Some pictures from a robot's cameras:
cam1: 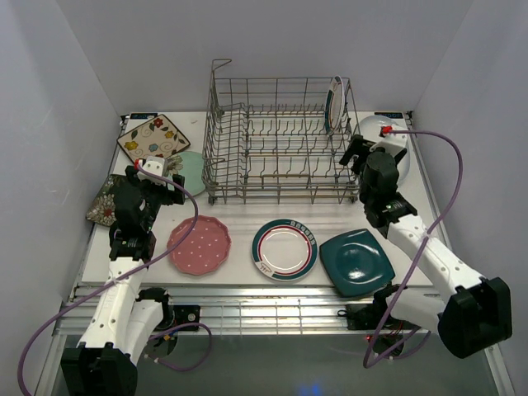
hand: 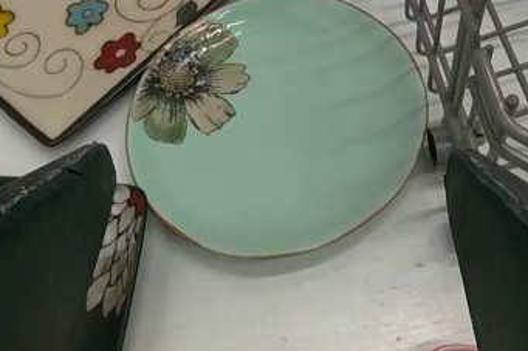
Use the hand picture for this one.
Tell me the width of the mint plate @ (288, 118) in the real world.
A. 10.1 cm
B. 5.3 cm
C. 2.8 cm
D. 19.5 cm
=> D. 19.5 cm
